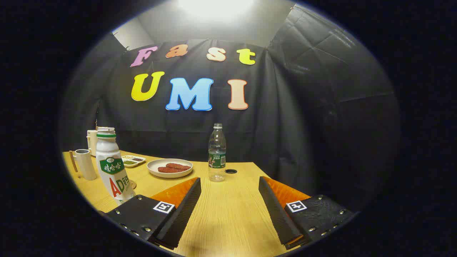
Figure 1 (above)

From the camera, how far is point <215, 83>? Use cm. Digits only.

77.3

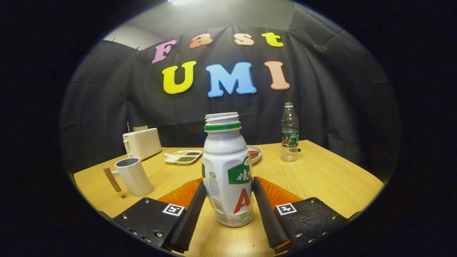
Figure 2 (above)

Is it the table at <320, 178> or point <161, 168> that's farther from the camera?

point <161, 168>

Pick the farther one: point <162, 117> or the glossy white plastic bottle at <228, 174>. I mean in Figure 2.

point <162, 117>

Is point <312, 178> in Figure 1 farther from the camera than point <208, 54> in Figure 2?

Nope.

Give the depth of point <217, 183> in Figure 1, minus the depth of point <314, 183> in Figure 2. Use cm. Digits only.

14.4

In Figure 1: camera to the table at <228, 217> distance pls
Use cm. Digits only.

17.4

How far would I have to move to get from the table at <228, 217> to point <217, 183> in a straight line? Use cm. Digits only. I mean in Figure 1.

17.4

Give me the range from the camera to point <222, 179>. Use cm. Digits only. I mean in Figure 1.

36.3

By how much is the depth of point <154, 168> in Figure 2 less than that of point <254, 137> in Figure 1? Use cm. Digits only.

45.5

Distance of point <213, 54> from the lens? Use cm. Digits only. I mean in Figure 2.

67.5

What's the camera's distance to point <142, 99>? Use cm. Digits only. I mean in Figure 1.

66.8

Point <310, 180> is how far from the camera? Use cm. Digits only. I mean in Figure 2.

21.7

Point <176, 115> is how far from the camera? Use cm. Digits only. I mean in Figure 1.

71.9

